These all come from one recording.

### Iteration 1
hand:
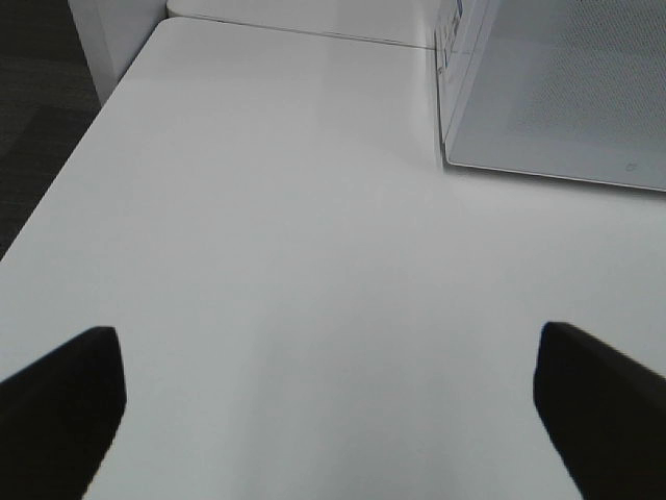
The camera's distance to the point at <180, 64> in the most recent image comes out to 65.2 centimeters.
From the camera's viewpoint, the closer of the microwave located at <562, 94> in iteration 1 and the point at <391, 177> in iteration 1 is the microwave located at <562, 94> in iteration 1.

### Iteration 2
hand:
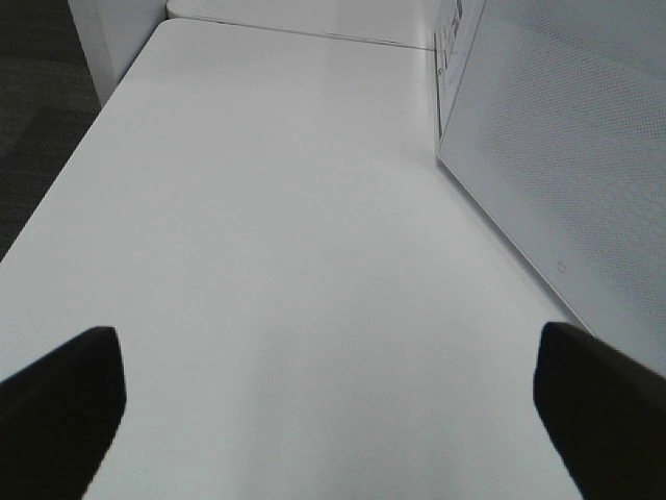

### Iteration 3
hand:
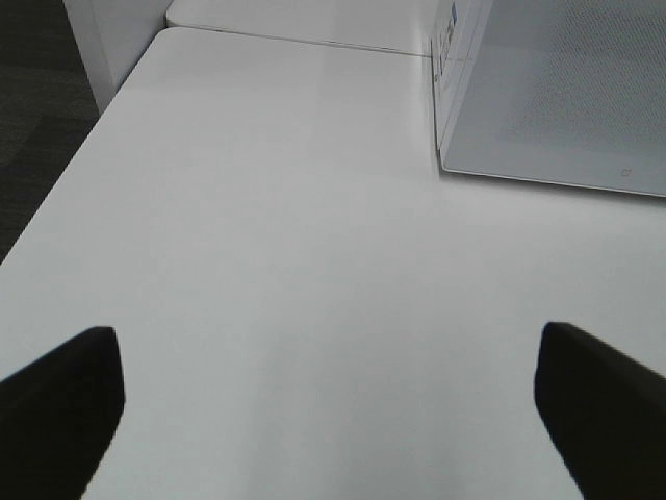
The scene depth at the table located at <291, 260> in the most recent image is 44.6 centimeters.

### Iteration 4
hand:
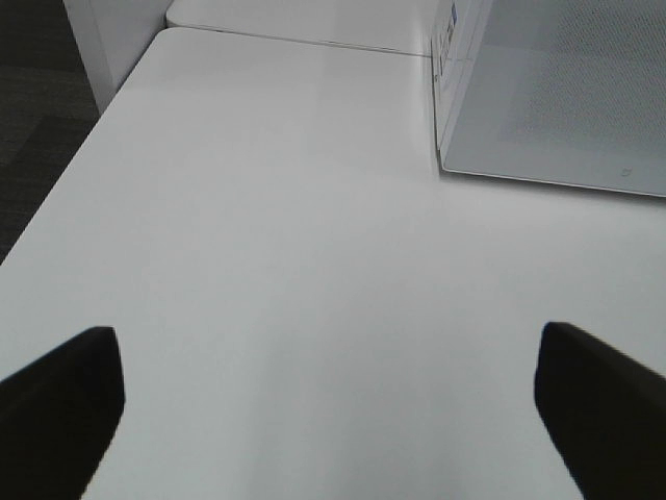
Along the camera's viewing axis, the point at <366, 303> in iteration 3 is 42.1 centimeters out.

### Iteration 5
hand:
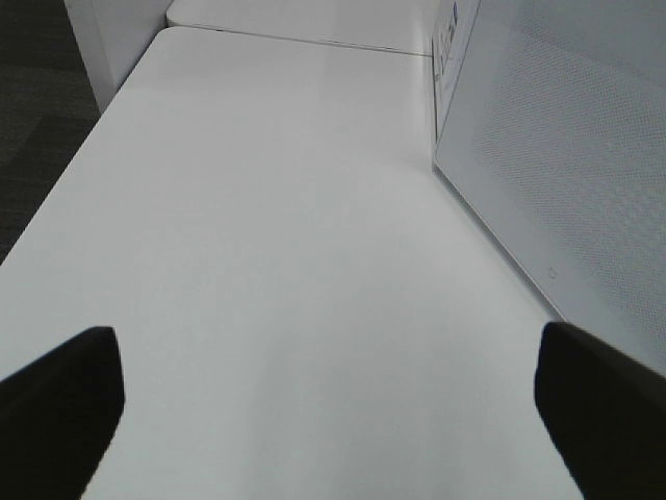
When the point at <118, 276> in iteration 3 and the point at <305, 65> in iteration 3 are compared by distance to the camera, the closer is the point at <118, 276> in iteration 3.
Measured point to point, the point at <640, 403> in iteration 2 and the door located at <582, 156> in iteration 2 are 32.1 centimeters apart.
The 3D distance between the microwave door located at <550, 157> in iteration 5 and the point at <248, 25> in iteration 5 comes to 49.3 centimeters.
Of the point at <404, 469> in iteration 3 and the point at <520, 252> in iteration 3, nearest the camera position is the point at <404, 469> in iteration 3.
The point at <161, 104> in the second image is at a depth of 59.5 centimeters.
